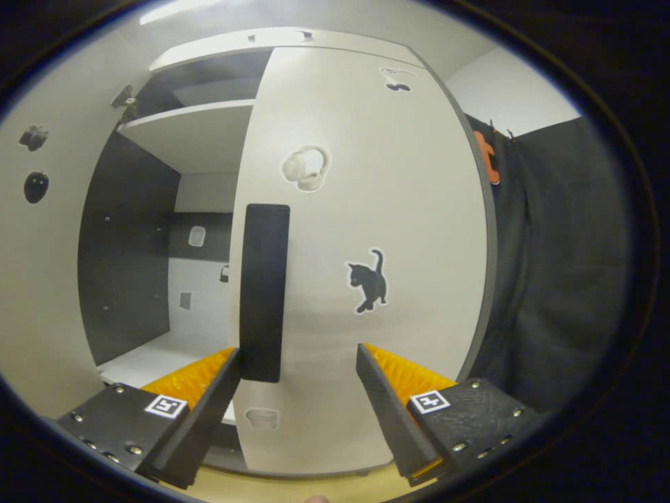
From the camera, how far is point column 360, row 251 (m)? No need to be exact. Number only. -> 0.18
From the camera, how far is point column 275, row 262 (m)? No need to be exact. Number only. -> 0.14
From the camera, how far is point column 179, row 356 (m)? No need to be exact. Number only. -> 0.30
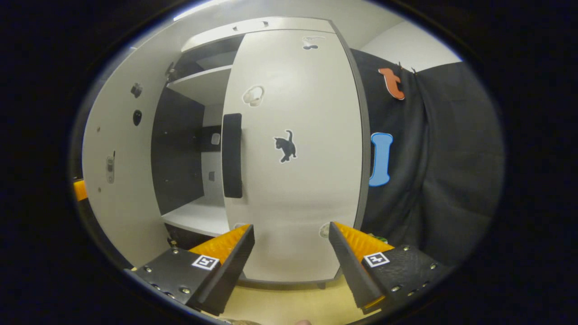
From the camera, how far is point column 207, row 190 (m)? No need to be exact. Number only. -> 0.56
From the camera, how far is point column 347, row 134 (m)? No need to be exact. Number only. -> 0.24
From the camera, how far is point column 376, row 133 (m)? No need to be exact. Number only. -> 0.62
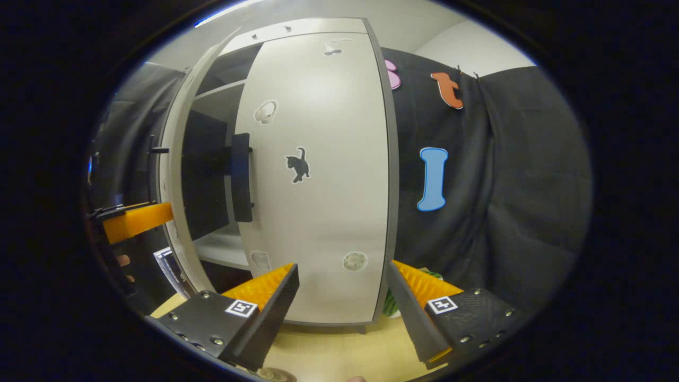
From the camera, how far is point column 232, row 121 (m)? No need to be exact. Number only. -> 0.51
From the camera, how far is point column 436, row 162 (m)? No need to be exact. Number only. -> 0.65
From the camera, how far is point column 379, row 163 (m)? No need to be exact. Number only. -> 0.25
